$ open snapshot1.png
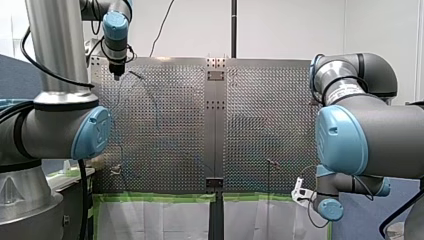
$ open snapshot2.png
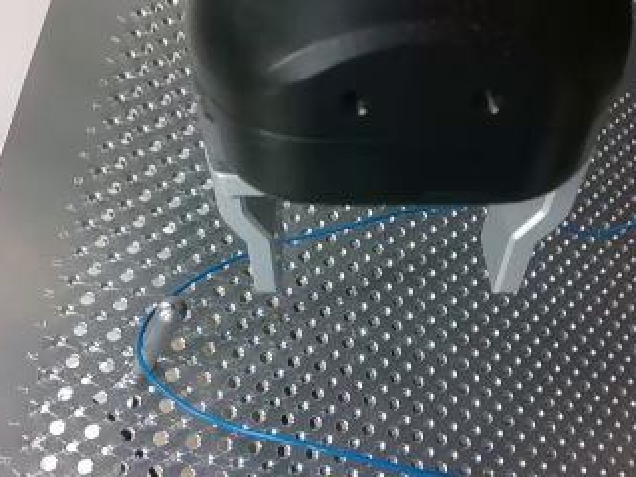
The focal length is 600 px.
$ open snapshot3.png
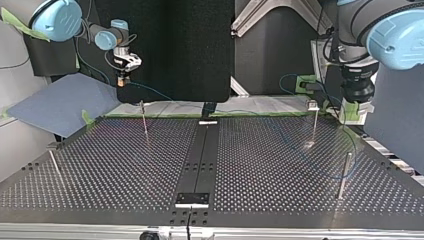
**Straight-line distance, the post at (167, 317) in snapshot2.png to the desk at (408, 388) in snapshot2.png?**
Just about 9.8 inches.

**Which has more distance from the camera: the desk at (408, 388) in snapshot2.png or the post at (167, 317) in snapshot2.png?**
The desk is more distant.

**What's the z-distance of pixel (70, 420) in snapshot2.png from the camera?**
Looks like 14.3 inches.

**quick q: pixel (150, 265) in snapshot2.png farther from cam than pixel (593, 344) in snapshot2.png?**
No.

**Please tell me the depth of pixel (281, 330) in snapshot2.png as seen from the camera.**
It's roughly 16.8 inches from the lens.

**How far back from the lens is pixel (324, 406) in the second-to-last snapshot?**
Looks like 16.5 inches.

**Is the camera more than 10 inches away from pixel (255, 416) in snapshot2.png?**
Yes.

